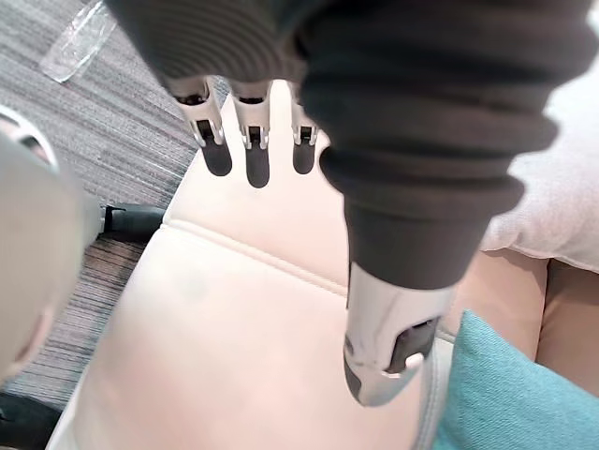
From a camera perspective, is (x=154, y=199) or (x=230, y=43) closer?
(x=230, y=43)

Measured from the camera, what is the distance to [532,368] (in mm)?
264

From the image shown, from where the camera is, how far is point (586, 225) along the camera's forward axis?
0.998 ft

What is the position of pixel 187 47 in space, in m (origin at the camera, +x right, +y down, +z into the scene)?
(-0.029, -0.045, 0.069)

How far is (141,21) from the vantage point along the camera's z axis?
0.063 meters

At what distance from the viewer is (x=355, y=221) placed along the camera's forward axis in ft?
0.212

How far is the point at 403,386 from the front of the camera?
3.36 inches

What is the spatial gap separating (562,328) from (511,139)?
48.8 centimetres

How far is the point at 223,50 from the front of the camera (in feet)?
0.221

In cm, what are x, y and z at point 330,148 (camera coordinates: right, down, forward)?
(0.6, -1.9, 6.3)

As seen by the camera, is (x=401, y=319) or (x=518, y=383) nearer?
(x=401, y=319)

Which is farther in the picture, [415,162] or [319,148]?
[319,148]

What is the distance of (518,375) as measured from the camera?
25.7cm

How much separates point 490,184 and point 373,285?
0.032 metres

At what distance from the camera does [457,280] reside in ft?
0.211

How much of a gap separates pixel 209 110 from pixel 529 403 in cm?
33.7

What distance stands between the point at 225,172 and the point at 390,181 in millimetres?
143

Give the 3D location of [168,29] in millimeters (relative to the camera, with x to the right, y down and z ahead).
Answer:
(-31, -46, 64)

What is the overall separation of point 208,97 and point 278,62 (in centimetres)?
6.9

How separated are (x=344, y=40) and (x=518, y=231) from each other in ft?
1.239

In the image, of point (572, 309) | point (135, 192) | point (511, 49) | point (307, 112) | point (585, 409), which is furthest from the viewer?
point (135, 192)

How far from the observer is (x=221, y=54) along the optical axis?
69 millimetres

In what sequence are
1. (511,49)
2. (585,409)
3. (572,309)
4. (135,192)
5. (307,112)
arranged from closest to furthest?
(511,49) → (307,112) → (585,409) → (572,309) → (135,192)
